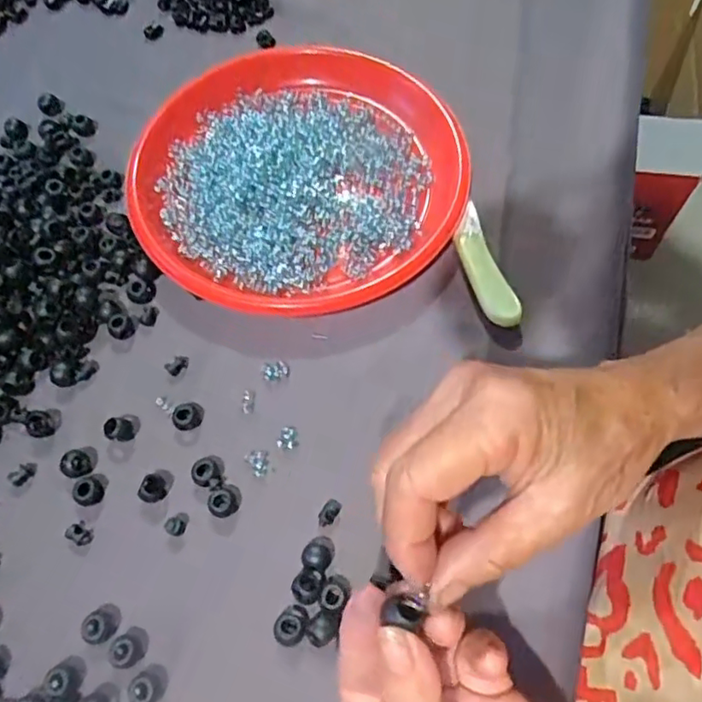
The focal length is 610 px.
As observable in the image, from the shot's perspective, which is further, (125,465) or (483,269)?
(483,269)

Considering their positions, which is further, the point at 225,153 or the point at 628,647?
the point at 225,153

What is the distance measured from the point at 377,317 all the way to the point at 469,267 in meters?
0.07

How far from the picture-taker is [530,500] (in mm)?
208

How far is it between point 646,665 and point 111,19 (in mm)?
601

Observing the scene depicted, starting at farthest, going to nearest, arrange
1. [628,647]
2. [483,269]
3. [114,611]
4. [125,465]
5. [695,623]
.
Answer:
1. [483,269]
2. [125,465]
3. [114,611]
4. [628,647]
5. [695,623]

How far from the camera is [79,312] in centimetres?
38.9

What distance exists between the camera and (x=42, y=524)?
1.129 feet

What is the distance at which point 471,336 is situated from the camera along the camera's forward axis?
38.8 cm

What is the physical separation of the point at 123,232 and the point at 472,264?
0.780 ft

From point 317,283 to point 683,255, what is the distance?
74.3 cm

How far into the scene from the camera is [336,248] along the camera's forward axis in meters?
0.41

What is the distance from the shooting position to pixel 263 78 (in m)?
0.47

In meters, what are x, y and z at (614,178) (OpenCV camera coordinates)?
(0.194, -0.127, 0.450)

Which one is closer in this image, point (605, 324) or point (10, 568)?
point (10, 568)

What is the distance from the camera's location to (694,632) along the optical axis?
0.24 metres

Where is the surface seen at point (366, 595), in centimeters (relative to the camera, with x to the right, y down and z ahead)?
(0.6, 9.4, 23.4)

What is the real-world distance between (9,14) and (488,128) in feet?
1.99

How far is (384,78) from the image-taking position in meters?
0.46

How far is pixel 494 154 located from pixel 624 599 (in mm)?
754

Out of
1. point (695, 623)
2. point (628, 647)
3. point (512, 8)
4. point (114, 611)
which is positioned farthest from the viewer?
point (512, 8)

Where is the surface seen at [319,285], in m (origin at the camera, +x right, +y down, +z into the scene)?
(-0.020, -0.042, 0.397)

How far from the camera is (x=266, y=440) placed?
14.18 inches
